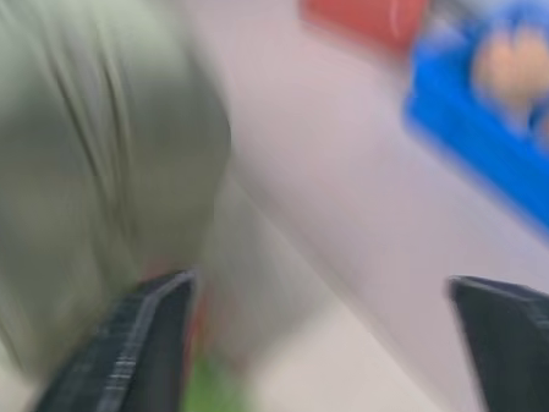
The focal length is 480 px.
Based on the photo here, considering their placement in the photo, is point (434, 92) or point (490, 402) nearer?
point (490, 402)

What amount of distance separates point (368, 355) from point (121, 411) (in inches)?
9.45

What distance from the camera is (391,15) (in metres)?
0.471

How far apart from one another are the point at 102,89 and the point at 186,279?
0.066 meters

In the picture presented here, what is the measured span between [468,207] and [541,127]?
4.96 inches

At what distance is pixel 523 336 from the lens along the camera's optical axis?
75 mm

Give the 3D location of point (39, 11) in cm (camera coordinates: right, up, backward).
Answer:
(-6.2, 5.1, -13.1)

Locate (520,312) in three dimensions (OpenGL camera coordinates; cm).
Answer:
(4.0, -1.7, -7.7)

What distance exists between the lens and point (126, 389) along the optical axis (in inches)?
2.39

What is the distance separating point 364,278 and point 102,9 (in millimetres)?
228

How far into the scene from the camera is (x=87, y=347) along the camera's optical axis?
6.7 cm

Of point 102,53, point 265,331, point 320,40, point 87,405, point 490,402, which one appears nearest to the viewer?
point 87,405

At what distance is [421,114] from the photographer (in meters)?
0.411

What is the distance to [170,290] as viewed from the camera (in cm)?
8.6

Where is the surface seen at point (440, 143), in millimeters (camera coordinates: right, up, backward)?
(141, 52, -409)

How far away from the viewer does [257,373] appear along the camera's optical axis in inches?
9.90

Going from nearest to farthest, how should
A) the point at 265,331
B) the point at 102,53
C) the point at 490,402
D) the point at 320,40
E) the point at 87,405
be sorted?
1. the point at 87,405
2. the point at 490,402
3. the point at 102,53
4. the point at 265,331
5. the point at 320,40

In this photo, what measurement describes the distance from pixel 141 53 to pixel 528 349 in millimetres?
123

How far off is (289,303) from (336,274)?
0.042 m

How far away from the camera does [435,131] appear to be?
40.6cm

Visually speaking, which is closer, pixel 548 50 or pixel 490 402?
pixel 490 402

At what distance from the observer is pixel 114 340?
0.224 ft
